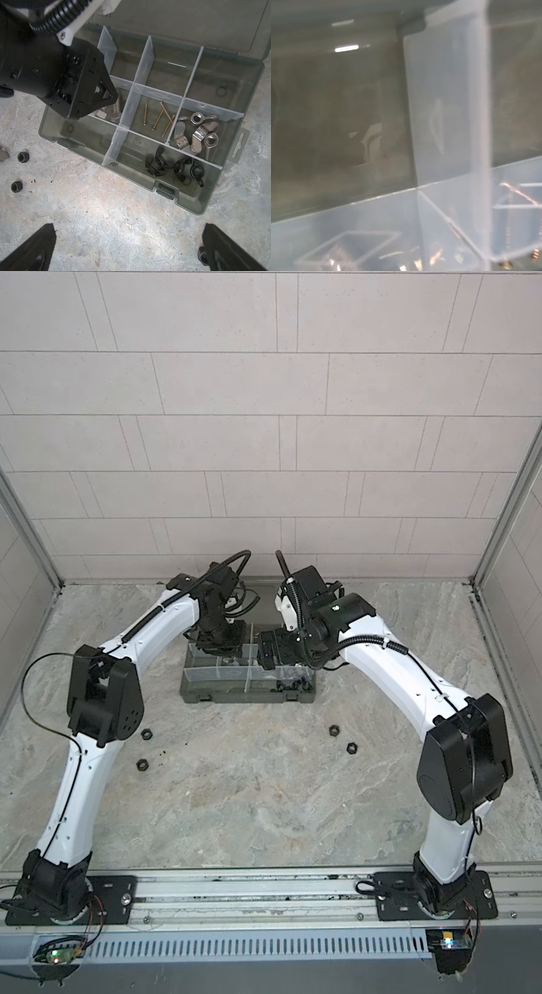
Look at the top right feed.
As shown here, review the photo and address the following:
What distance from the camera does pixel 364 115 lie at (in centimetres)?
12.2

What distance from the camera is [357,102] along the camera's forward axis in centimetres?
12.0

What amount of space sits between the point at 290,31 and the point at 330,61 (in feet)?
0.054

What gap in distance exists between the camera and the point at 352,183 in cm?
12.5

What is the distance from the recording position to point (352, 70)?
11.8 centimetres

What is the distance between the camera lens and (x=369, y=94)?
12.1cm

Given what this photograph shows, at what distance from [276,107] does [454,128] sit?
2.67 inches

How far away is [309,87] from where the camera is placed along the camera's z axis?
0.373 feet

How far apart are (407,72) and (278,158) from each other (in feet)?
0.197

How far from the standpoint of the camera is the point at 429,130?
4.25 inches

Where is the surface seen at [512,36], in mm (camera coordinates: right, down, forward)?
(44, -38, 137)

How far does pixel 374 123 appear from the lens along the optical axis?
0.406 ft

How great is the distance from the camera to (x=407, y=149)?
0.425ft

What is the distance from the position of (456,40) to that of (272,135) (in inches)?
2.98

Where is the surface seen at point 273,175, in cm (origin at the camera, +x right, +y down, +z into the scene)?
(-5.3, 1.5, 11.4)

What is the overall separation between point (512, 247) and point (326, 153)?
7.6cm

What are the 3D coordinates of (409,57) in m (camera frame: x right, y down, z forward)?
(0.001, -0.026, 0.116)
